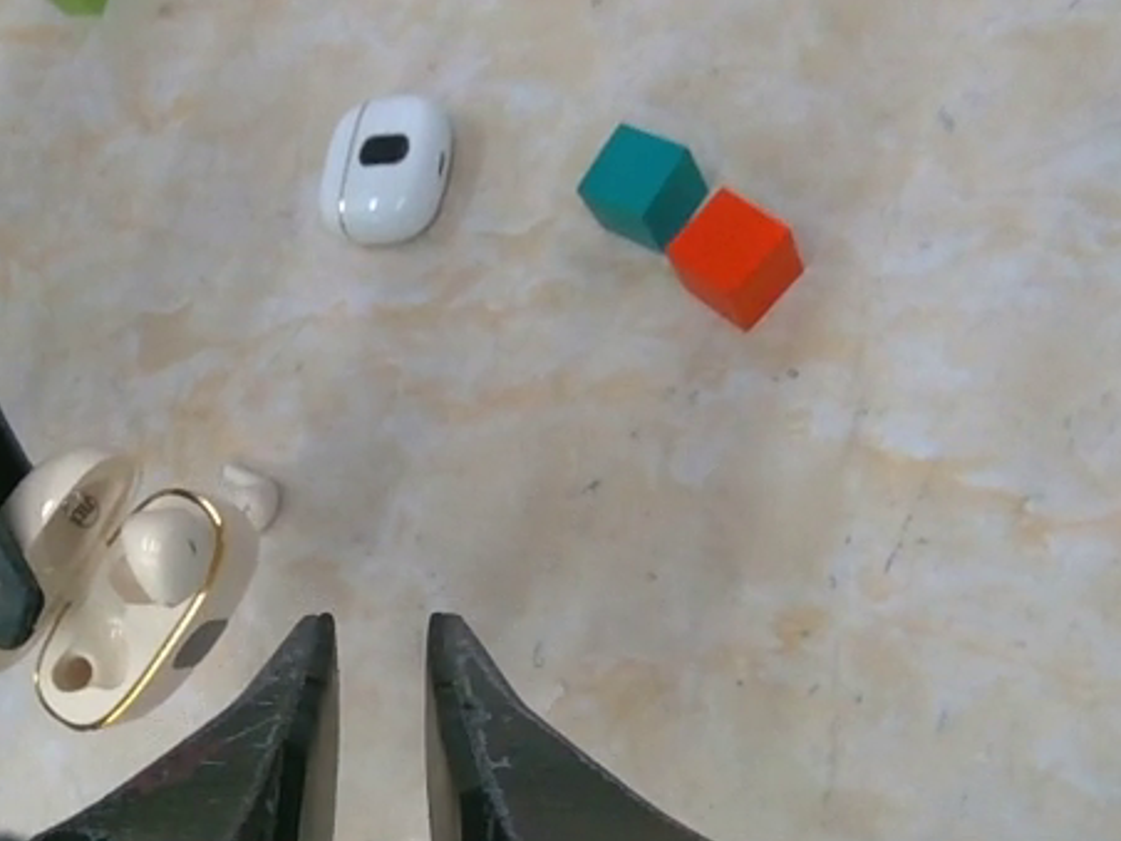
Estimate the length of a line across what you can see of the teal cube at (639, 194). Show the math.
Real size ≈ 3.0 cm
Endpoints: (615, 231), (674, 142)
Apparent size = √((674 - 615)² + (231 - 142)²) = 107 px
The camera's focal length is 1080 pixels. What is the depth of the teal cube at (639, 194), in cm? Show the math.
Distance from the camera = focal length × real size / apparent size = 1080 × 3.0 / 107 = 30.3 cm
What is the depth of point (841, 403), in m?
0.293
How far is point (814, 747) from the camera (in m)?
0.271
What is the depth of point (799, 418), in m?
0.297
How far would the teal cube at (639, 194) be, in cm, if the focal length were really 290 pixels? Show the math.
Distance from the camera = focal length × real size / apparent size = 290 × 3.0 / 107 = 8.1 cm
